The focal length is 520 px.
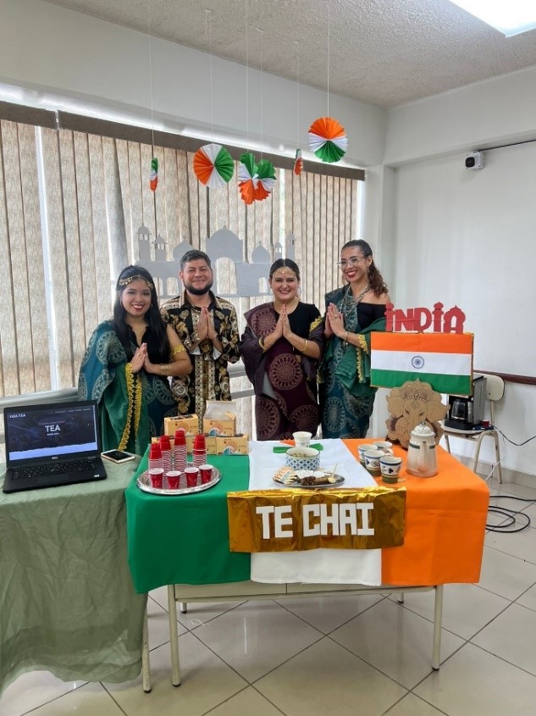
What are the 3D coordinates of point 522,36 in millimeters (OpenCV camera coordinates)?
(1463, -1847, 2982)

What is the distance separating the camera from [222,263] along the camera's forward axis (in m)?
3.72

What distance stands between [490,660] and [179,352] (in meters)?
1.93

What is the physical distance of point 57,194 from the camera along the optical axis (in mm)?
2938

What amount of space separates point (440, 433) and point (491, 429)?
1.79 metres

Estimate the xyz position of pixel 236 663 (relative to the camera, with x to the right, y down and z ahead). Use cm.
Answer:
(-12, 119, 202)

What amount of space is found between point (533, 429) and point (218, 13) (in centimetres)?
334

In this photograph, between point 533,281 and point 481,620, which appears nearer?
point 481,620

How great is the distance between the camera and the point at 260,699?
1.84 meters

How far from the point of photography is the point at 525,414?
3.78 meters

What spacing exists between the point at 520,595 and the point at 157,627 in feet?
5.56

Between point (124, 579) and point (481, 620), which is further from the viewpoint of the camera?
point (481, 620)

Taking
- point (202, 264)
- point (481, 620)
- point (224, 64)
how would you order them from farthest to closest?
point (224, 64) → point (202, 264) → point (481, 620)

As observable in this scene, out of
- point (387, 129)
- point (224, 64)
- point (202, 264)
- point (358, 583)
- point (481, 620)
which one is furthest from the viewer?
point (387, 129)

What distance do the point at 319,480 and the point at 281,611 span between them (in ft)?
2.94

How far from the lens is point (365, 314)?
2832 mm

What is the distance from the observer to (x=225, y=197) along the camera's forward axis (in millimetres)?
3650

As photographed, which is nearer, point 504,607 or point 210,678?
point 210,678

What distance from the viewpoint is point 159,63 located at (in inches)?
119

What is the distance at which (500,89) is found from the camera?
359cm

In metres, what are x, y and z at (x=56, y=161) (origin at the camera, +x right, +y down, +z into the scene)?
(-1.19, -1.10, 2.91)

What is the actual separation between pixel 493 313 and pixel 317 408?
1848 mm

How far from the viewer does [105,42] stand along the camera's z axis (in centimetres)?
282
